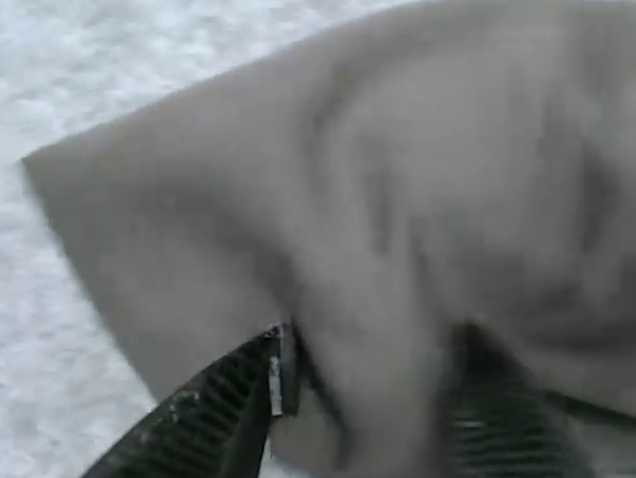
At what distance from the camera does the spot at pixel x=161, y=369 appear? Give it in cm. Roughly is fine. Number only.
11
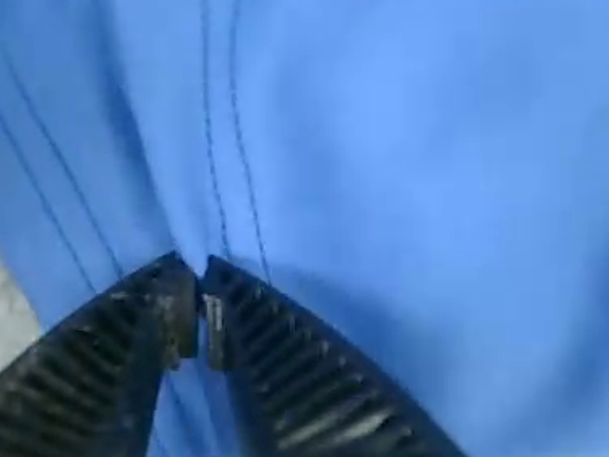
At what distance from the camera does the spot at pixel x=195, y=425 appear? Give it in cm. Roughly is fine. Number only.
15
